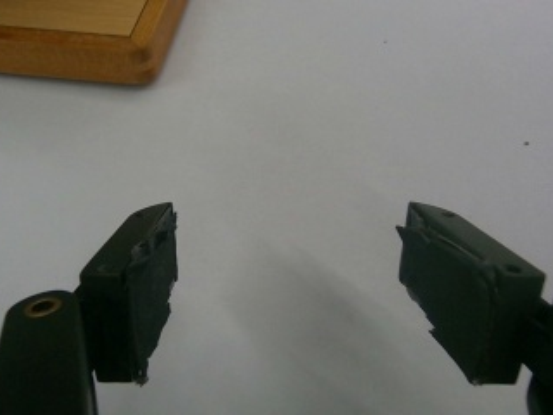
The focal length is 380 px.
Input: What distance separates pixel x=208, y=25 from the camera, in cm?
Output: 20.0 centimetres
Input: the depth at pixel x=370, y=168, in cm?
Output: 15.9 centimetres
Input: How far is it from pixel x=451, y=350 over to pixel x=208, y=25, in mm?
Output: 190 millimetres
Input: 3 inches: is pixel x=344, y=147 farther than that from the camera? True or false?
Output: True
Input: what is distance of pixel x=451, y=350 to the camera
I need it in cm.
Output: 7.9 centimetres
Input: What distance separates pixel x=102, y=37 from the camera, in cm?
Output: 15.8 centimetres
